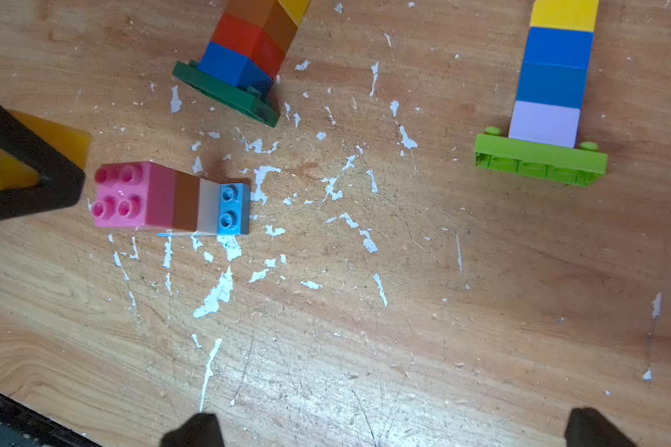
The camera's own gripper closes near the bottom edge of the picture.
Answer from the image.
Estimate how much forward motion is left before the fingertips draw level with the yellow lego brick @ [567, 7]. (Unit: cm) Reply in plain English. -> Something like 16.3 centimetres.
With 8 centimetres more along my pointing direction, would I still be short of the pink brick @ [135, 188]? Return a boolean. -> True
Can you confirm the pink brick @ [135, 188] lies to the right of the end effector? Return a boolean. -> False
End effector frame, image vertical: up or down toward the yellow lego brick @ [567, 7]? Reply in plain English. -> The gripper should go up.
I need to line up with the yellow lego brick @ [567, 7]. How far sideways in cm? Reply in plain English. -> Just about 8.9 centimetres to the right.
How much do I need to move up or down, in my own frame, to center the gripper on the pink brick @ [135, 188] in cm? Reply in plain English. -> The pink brick @ [135, 188] is 0.9 centimetres up.
